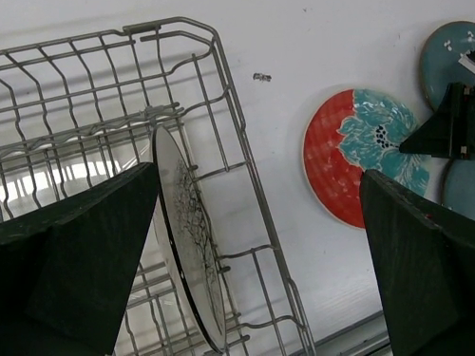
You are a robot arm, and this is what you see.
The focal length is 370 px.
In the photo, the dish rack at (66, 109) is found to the left of the gripper.
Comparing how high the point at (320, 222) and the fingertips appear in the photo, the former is lower.
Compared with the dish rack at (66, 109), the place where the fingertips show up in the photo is lower.
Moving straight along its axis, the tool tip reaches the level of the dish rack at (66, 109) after 24.0cm.
